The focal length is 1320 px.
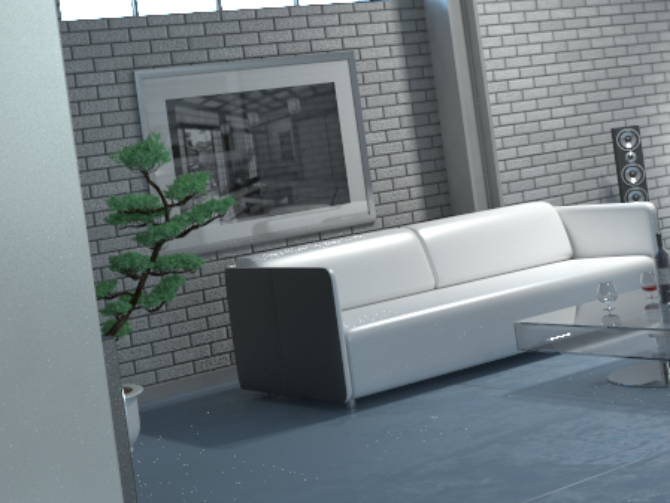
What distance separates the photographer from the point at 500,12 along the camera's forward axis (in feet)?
27.9

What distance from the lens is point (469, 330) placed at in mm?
6403

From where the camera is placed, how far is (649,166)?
9349 millimetres

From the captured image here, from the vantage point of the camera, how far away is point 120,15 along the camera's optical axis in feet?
23.1

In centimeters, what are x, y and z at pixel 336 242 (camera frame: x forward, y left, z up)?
(681, 0, 5)

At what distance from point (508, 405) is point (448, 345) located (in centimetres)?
62

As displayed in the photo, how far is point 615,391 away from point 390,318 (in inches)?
40.9

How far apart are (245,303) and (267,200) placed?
1046 millimetres

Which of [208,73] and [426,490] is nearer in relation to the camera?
[426,490]

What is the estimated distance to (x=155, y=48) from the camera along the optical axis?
22.8ft

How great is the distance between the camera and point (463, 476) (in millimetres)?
4725

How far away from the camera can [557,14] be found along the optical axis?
29.0 ft

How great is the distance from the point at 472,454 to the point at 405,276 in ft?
6.59

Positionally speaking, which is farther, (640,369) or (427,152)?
(427,152)

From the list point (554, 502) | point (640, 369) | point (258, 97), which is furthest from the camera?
point (258, 97)

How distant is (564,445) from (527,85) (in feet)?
13.4

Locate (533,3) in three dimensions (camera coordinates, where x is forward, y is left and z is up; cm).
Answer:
(869, -130, 162)

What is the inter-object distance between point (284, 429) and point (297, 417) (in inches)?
8.8

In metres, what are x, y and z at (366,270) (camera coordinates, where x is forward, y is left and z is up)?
(6.79, -0.16, -0.10)

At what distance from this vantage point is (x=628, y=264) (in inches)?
280

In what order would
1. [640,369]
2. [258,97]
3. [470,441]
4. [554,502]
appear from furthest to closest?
[258,97] > [640,369] > [470,441] > [554,502]

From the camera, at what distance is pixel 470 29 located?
26.3ft

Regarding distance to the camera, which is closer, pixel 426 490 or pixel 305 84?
pixel 426 490
